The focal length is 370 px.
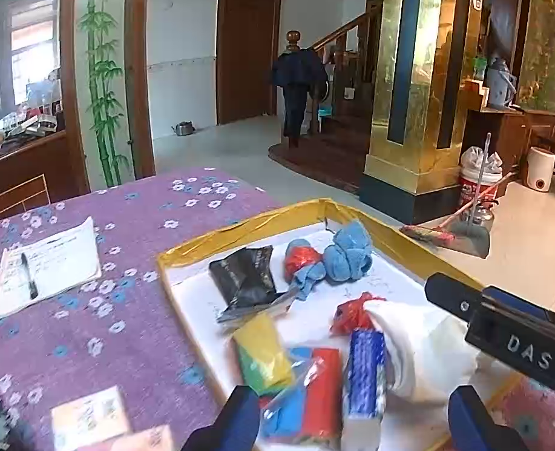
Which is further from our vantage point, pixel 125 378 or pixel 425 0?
pixel 425 0

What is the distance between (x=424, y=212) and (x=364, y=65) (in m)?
1.980

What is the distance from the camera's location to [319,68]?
303.2 centimetres

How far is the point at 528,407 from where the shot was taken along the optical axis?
0.694 ft

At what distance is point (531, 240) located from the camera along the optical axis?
2.035m

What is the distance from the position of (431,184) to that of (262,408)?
220.0cm

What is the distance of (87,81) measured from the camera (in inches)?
45.79

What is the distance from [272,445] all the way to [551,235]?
2.682m

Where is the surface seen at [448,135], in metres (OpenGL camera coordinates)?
(1.015, 0.592, -2.076)

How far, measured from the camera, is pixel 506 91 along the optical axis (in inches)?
82.59

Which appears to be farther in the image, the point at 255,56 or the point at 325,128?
the point at 255,56

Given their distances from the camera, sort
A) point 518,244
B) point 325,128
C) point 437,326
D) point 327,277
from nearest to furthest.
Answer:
point 437,326 → point 327,277 → point 518,244 → point 325,128

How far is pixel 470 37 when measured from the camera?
1.820 metres

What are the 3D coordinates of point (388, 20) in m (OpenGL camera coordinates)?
(0.581, 1.261, -1.923)

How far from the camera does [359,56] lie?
3.430 meters

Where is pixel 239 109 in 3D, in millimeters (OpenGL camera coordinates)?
(-580, 1641, -5076)

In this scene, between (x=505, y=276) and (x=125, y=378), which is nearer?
(x=125, y=378)

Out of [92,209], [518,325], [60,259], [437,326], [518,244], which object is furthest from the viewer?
[518,244]

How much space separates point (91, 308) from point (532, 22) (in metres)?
3.659

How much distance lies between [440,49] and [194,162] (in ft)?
7.925

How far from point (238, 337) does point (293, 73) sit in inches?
118.73

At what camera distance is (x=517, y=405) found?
21.6cm

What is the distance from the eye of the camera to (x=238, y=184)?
675 millimetres
